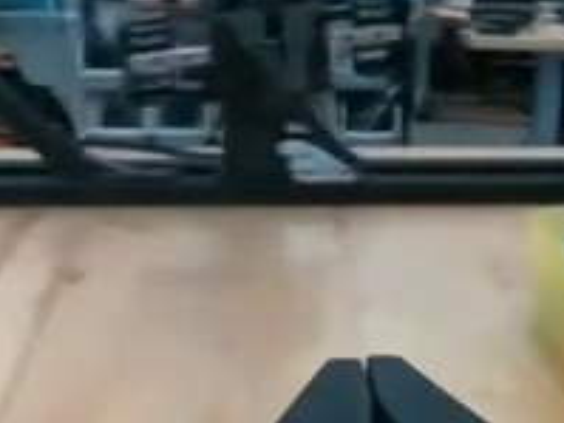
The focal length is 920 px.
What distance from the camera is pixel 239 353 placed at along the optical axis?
458 millimetres

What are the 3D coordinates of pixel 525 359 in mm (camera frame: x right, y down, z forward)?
(121, 74, 458)

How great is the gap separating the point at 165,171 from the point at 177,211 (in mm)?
41

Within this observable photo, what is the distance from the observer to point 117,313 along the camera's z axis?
19.43 inches

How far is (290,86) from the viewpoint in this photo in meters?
0.558

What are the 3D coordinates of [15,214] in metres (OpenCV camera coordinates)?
(-0.180, 0.002, 0.620)

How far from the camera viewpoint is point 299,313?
0.498 meters

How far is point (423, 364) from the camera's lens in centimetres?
45.3

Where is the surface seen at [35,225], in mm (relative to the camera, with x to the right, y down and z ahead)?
(-162, 10, 604)

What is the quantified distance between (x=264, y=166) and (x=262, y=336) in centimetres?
18.3

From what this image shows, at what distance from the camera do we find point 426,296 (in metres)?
0.519

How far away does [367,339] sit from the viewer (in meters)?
0.473

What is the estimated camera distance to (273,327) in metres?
0.484

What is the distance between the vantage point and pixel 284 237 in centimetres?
59.2
